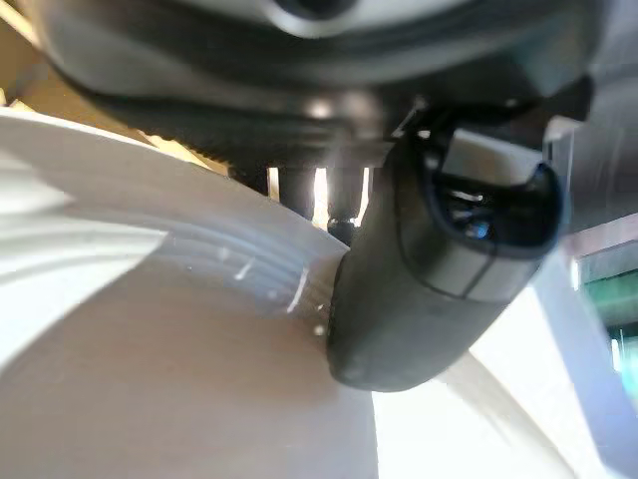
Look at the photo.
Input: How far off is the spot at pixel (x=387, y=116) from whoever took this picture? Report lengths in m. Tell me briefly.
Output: About 0.066 m.
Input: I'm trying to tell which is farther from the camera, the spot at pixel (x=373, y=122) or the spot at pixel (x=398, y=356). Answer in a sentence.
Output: The spot at pixel (x=398, y=356), it's more distant.
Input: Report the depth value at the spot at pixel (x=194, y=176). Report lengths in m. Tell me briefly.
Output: Close to 0.092 m.
